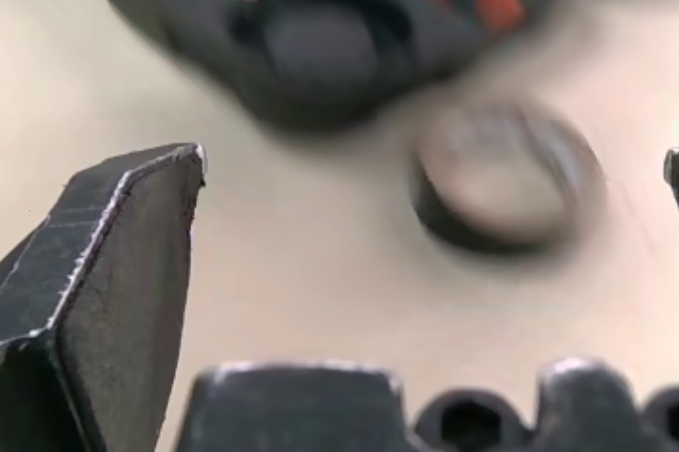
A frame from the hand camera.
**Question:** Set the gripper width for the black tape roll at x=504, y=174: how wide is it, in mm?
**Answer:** about 52 millimeters

